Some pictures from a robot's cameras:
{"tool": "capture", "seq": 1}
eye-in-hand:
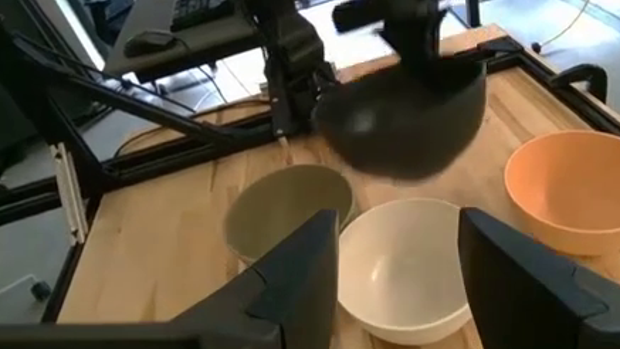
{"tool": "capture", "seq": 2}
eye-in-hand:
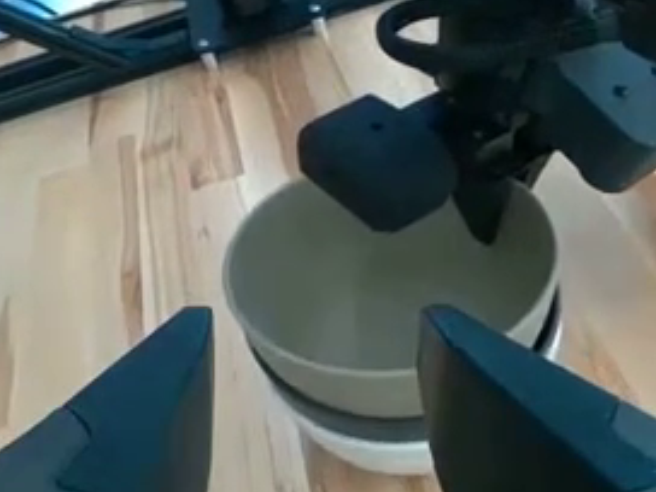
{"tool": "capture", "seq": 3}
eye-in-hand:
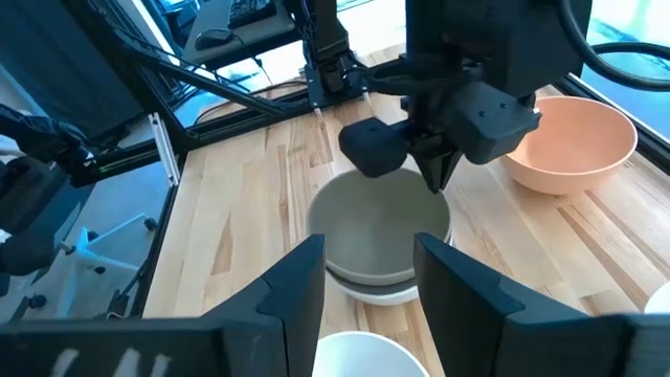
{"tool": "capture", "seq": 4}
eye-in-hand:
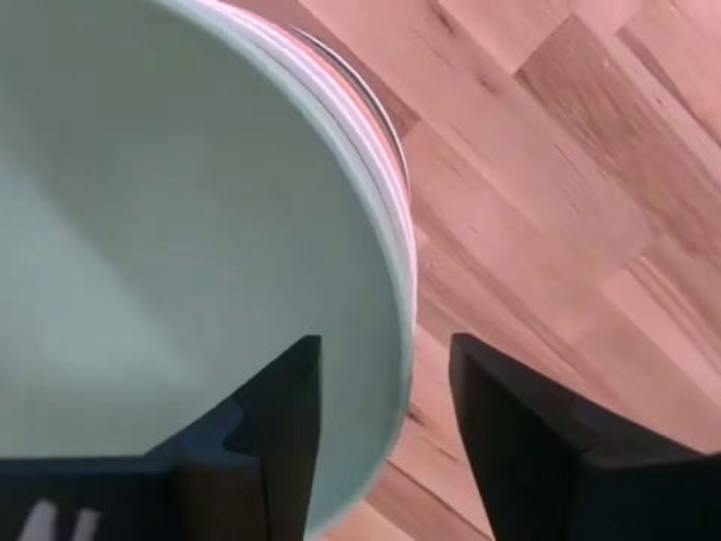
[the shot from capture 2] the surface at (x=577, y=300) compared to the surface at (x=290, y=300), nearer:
surface at (x=290, y=300)
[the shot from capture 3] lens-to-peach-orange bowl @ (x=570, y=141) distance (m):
0.46
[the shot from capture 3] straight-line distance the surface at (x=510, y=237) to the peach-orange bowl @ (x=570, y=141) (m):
0.17
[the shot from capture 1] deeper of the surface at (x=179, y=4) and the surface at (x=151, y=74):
surface at (x=179, y=4)
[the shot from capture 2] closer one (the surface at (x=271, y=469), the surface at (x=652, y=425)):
surface at (x=652, y=425)
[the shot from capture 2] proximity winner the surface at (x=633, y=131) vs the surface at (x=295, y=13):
surface at (x=633, y=131)
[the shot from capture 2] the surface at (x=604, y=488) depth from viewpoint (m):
0.06
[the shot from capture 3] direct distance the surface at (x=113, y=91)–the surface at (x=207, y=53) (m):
2.13
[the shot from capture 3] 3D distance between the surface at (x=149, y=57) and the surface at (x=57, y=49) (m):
2.44
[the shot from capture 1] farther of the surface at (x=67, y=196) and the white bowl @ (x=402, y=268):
surface at (x=67, y=196)
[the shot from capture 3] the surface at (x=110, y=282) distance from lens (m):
1.69
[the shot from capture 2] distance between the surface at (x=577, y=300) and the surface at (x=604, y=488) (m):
0.43
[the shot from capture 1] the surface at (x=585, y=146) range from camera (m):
0.48
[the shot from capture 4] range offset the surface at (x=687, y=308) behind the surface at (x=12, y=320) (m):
0.14
